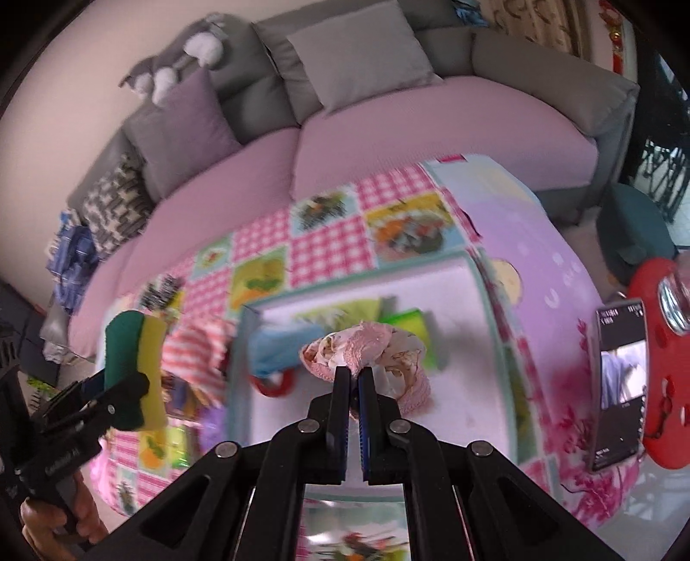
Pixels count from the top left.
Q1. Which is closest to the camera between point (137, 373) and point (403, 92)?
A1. Point (137, 373).

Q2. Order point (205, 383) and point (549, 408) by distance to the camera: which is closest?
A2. Point (549, 408).

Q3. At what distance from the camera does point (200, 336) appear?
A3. About 302mm.

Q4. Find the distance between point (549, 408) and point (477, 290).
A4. About 144mm.

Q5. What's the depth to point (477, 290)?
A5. About 252mm.

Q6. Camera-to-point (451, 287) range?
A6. About 278mm.

